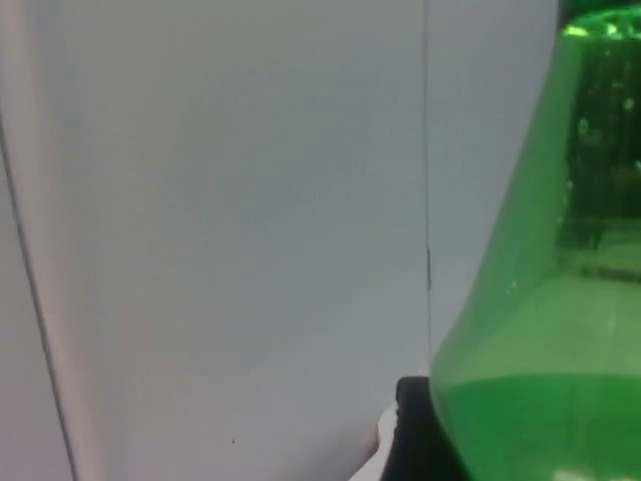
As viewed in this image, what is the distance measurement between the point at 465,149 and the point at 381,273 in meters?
0.187

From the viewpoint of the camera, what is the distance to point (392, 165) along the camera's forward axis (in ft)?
1.781

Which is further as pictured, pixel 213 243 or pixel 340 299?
pixel 340 299

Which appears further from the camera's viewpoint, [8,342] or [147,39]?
[147,39]

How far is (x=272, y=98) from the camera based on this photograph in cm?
41.2

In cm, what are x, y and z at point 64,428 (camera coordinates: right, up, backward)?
(-13.5, -9.2, -32.3)

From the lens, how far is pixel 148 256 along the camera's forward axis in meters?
0.350

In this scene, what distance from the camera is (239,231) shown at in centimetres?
40.6

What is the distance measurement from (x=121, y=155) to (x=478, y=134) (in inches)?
17.54

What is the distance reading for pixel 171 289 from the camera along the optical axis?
0.367m

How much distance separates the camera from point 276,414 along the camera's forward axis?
0.462 m

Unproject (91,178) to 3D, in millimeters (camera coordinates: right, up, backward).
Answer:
(-119, 37, -316)

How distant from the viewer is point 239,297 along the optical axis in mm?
414

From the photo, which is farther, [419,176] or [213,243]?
[419,176]

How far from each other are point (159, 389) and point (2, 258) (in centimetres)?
12.6

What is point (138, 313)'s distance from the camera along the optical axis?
0.350 meters

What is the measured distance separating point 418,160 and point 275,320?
22.4 cm

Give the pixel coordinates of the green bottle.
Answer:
(546, 332)
